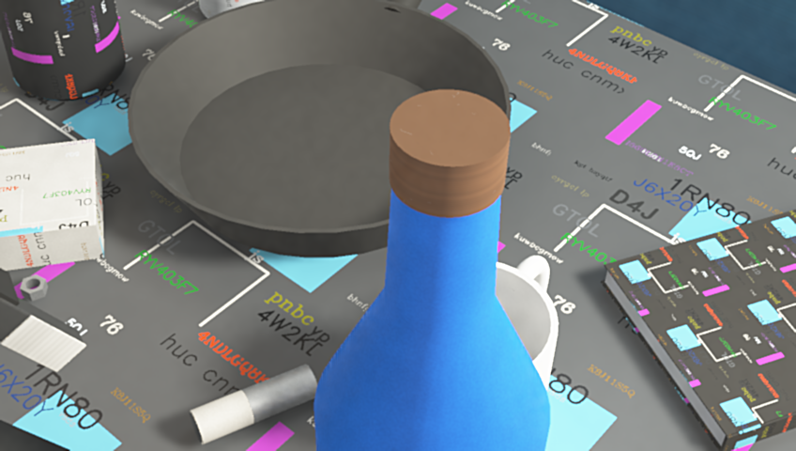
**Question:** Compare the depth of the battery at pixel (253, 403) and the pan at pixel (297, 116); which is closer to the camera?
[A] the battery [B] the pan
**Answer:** [A]

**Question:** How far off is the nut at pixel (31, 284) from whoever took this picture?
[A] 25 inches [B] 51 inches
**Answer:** [A]

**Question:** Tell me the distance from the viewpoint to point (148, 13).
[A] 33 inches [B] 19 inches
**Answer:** [A]

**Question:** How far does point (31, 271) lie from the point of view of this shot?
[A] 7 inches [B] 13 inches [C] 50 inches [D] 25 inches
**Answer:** [D]

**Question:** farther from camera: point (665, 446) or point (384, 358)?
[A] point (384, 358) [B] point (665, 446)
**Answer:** [B]

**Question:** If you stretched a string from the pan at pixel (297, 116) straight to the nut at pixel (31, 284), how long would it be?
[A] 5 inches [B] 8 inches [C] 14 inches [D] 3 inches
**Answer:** [B]

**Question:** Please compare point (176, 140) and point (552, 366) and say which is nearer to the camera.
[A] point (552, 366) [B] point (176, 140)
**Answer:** [A]

